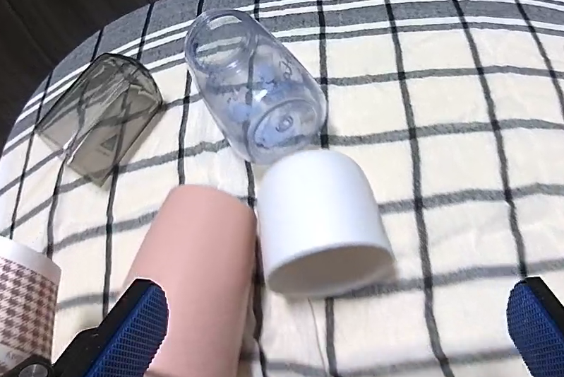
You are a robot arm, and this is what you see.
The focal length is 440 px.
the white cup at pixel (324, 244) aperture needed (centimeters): 6
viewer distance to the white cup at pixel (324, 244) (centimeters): 20
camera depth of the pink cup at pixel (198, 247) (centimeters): 21
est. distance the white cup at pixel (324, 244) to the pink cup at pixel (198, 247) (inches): 3
